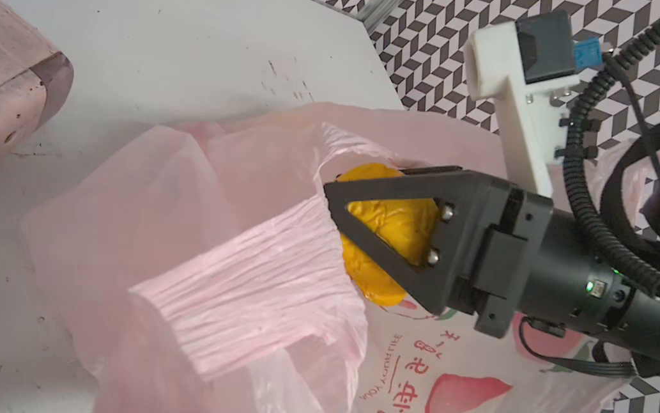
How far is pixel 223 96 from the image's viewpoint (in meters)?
0.45

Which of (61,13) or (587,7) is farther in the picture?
(587,7)

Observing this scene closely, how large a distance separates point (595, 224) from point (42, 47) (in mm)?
327

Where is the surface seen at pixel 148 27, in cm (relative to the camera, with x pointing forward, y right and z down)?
(41.6, -17.9, -16.5)

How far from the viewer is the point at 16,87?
0.24m

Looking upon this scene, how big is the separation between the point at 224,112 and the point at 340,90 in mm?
242

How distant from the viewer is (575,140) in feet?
0.74

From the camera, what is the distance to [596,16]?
2.116 ft

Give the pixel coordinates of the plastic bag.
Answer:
(246,306)

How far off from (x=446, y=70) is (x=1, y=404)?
75.9 centimetres

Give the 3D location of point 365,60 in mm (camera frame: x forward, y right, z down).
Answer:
(748, 62, -234)

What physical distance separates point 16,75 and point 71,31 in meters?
0.13

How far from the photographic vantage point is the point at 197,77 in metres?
0.43

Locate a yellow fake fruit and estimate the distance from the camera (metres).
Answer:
[388,220], 0.218 metres

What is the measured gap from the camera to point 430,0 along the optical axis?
0.79m

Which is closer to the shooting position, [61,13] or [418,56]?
[61,13]

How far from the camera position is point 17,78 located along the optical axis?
0.24 metres

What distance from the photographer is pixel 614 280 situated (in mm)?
215

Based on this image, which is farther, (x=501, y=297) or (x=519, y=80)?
(x=519, y=80)
